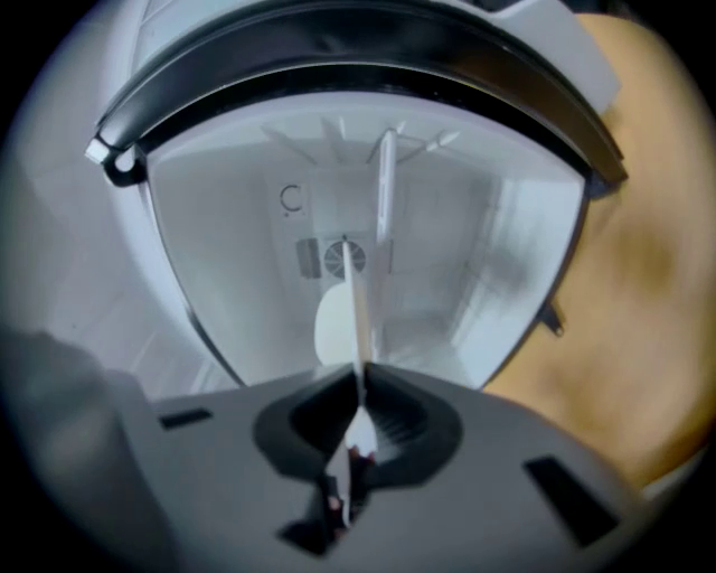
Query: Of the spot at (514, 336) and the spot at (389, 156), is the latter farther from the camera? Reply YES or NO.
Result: NO
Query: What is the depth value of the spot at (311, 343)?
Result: 0.358 m
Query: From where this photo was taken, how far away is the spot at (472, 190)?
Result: 0.254 m
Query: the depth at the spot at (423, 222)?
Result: 0.291 m
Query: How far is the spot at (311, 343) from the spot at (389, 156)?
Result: 0.365 m
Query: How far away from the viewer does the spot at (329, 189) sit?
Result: 0.260 m
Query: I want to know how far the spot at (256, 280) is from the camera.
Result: 0.240 m
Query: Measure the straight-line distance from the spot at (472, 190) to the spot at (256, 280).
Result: 0.405 m
